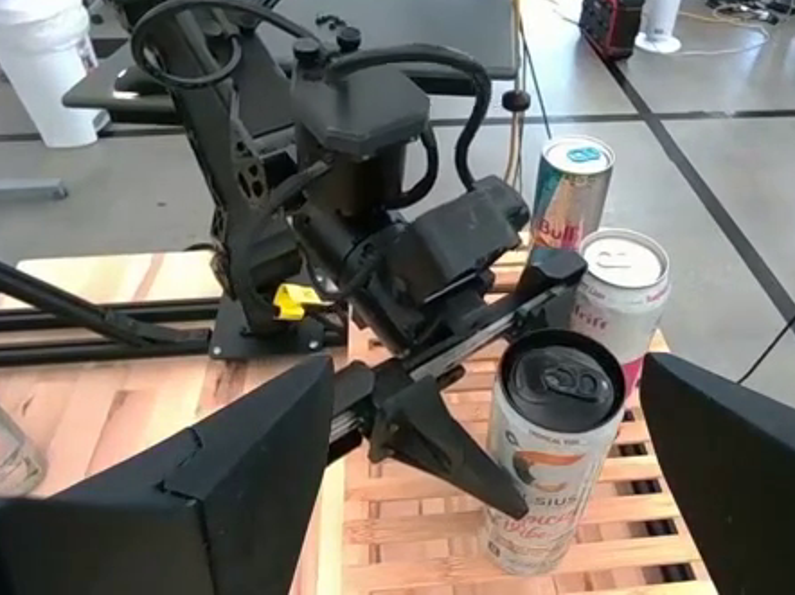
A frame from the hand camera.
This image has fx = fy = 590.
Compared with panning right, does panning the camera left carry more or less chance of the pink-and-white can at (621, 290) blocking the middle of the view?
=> less
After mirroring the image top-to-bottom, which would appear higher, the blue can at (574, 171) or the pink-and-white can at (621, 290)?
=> the pink-and-white can
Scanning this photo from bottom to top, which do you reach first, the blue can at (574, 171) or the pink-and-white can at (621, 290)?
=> the pink-and-white can
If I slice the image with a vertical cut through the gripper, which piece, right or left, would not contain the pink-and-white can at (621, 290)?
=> left
